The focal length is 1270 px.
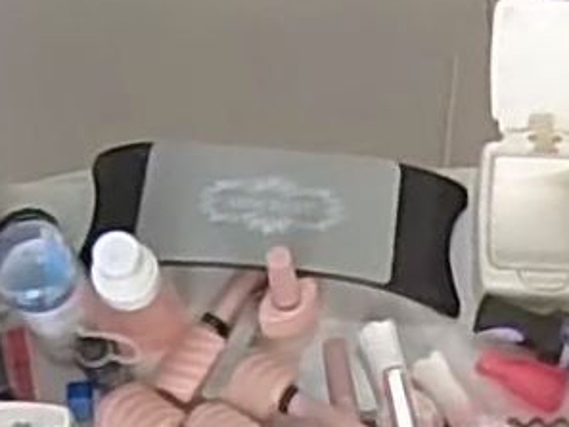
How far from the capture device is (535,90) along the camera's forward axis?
726 mm

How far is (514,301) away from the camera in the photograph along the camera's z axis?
2.233 feet

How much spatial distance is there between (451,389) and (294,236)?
0.117 metres

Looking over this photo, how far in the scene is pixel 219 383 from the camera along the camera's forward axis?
674 mm

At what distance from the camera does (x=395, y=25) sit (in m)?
1.748

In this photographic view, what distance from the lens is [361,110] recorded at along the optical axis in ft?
5.805

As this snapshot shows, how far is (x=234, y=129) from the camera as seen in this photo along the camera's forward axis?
69.84 inches

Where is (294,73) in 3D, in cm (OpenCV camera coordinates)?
(1.4, -19.3, 176.7)

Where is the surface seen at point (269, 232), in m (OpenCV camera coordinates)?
(-0.008, 0.010, 0.686)

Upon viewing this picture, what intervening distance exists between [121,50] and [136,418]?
44.43 inches

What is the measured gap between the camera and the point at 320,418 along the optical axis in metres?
0.662

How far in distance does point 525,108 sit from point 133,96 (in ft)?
3.574

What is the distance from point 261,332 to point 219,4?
1123mm

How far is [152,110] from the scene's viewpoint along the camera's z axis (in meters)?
1.758

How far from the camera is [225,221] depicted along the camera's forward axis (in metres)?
0.693

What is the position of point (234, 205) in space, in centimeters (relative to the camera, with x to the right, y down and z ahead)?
(-2.7, -0.4, 69.6)
